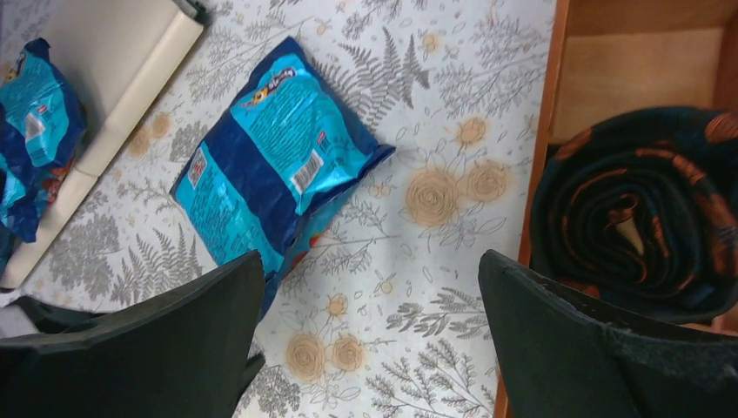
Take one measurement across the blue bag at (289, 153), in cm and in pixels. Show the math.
Physical size ≈ 17.7 cm
Edges: (210, 253), (335, 95)
Size in the image = √((335 − 210)² + (253 − 95)²) = 201 px
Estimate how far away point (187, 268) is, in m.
0.389
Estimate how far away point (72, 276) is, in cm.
48.0
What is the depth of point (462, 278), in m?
0.268
